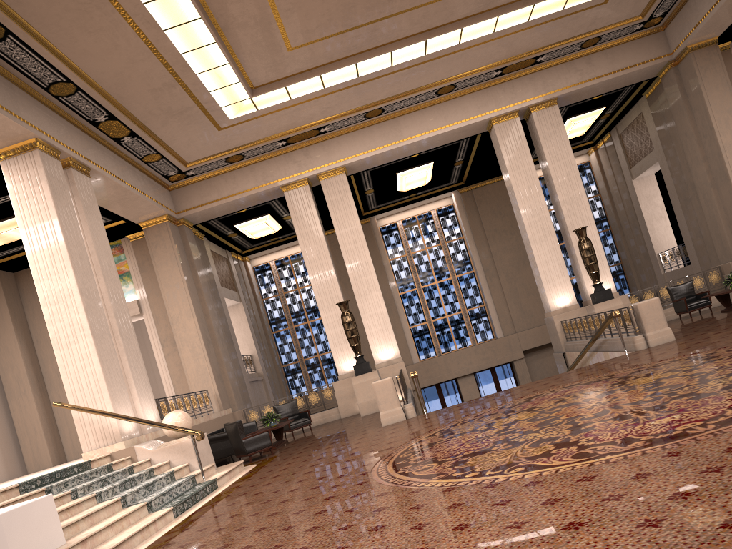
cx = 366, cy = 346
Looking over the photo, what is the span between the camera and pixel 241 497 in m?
7.89

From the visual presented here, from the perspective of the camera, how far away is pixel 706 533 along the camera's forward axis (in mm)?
2726

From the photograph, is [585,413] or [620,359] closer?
[585,413]

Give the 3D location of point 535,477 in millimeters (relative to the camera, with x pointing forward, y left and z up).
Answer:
(4526, -1220, -942)

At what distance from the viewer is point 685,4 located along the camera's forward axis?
14820 mm

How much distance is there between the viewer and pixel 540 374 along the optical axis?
76.1 ft

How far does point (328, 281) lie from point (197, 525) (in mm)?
10542

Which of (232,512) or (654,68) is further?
(654,68)

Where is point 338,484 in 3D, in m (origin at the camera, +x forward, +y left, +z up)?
(6.72, 0.29, -1.47)

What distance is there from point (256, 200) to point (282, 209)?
2152 mm

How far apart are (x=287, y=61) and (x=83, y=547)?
33.2 ft

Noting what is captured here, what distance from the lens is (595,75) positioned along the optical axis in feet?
52.9

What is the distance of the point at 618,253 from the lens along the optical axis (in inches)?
921

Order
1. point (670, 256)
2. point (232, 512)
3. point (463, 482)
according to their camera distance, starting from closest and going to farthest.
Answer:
point (463, 482)
point (232, 512)
point (670, 256)

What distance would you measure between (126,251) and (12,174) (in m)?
6.56

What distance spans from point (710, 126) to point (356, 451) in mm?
12857

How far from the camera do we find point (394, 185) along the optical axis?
67.8ft

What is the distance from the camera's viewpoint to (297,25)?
11498 millimetres

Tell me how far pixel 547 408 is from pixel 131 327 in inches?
319

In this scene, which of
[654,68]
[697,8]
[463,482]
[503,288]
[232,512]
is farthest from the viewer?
[503,288]

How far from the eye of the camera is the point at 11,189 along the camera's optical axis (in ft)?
34.6

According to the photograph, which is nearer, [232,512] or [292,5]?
[232,512]

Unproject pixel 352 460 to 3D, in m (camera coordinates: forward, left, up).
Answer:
(8.15, 0.17, -1.47)
